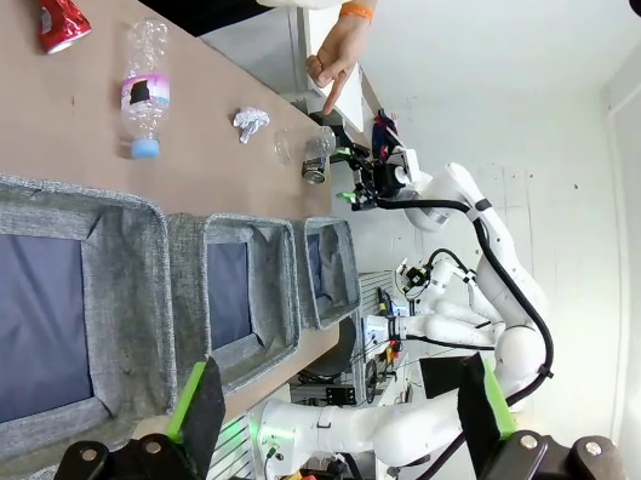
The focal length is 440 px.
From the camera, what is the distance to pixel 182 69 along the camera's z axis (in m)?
0.581

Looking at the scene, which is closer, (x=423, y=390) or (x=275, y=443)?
(x=275, y=443)

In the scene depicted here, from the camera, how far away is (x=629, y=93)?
270.0 cm

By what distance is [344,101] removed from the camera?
1494 millimetres

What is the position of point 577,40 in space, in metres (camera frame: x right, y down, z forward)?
(1.776, -1.393, 2.460)

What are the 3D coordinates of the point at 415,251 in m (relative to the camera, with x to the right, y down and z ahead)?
(0.810, 0.096, 3.707)

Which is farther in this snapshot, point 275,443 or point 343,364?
point 343,364

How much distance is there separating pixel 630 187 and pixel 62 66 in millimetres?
3853

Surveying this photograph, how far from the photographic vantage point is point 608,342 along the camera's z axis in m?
3.262

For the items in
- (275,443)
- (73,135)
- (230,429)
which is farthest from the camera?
(275,443)

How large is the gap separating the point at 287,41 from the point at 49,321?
155.3 centimetres

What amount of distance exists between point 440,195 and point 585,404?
3553 mm

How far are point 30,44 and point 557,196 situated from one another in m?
3.945

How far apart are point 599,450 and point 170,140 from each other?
0.575 m

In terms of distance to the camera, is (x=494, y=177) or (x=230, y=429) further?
(x=494, y=177)

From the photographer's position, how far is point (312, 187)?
1.077 metres

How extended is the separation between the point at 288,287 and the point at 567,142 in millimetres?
3657

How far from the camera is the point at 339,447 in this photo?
95.9 cm

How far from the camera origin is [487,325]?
2.265m

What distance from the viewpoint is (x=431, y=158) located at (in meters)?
3.840

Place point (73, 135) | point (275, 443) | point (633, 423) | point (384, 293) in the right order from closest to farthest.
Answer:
point (73, 135) → point (275, 443) → point (384, 293) → point (633, 423)

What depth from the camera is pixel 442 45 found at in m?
2.833

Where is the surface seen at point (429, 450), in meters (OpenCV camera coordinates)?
(0.240, 0.459, 0.867)
